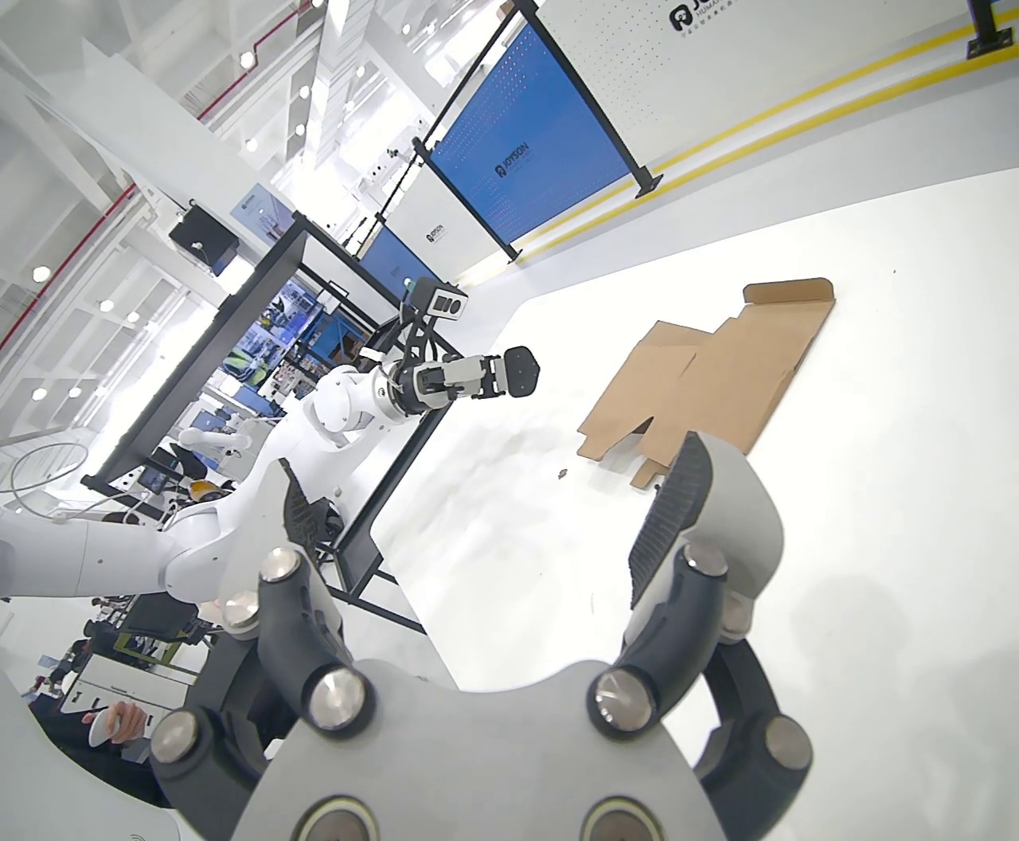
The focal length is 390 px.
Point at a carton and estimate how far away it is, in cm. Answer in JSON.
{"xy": [717, 376], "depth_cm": 33.1}
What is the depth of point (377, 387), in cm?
45.9
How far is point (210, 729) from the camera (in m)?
0.062
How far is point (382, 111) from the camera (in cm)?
434.3
